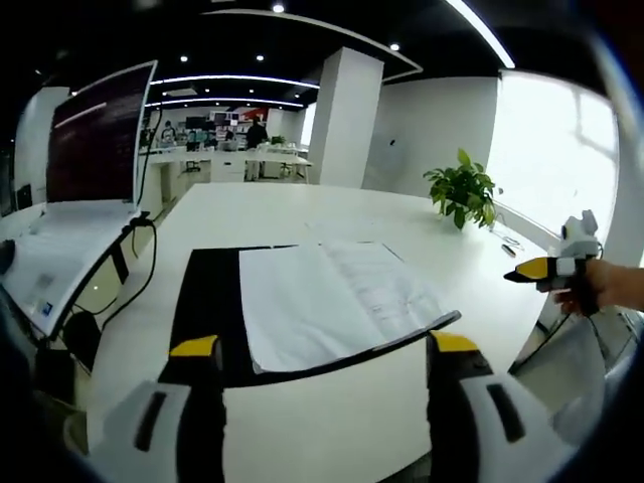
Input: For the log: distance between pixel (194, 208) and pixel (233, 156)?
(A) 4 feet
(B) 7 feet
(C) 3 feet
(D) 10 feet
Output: (B) 7 feet
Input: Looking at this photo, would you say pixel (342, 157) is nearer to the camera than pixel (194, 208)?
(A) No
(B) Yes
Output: (A) No
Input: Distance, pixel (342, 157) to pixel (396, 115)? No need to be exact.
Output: 5 feet.
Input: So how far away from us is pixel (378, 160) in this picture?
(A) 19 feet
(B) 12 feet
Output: (B) 12 feet
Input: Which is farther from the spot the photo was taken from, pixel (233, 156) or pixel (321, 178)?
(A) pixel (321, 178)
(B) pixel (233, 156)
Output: (A) pixel (321, 178)
